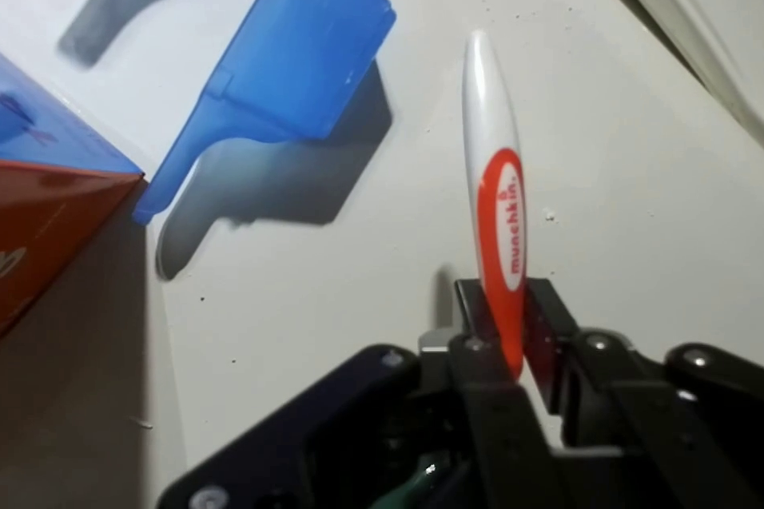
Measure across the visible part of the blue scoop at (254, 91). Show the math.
Actual size ≈ 4.6 cm
Endpoints: (215, 68), (327, 134)
Size in pixels = √((327 - 215)² + (134 - 68)²) = 130 px
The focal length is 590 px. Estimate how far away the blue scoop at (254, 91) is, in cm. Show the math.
Depth = focal length × actual size / size in pixels = 590 × 4.6 / 130 = 20.9 cm
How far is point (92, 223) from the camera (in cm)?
24.0
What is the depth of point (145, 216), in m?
0.226
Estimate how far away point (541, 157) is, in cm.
27.4
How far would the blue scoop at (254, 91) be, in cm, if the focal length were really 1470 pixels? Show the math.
Depth = focal length × actual size / size in pixels = 1470 × 4.6 / 130 = 52.0 cm
